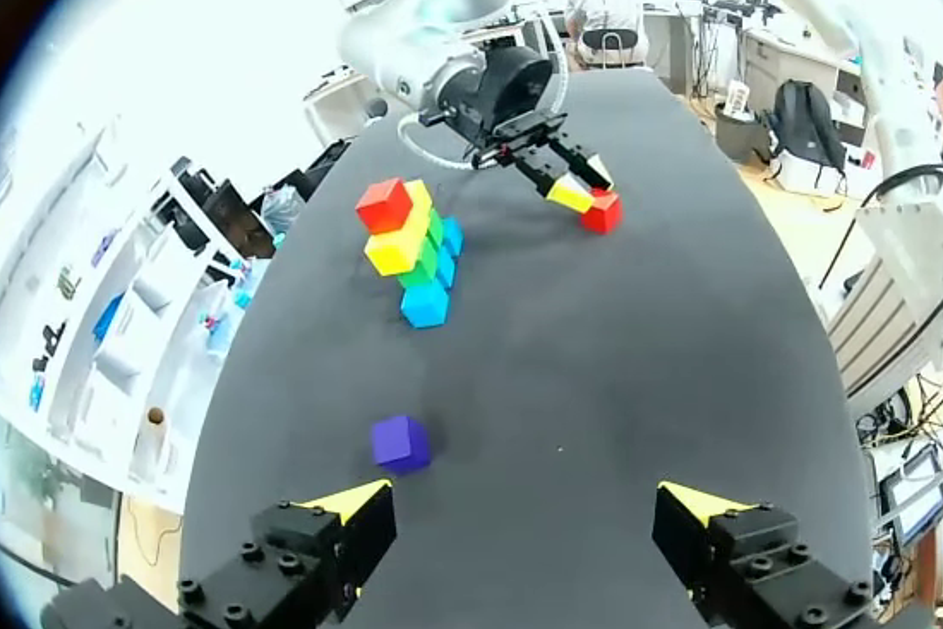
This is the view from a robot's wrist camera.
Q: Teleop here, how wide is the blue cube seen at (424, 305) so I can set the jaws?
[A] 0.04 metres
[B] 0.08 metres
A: A
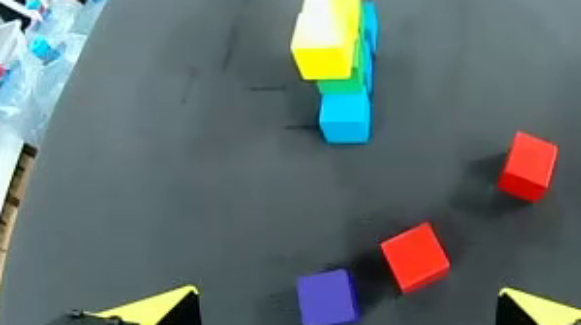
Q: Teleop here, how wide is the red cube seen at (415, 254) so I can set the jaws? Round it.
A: 0.03 metres
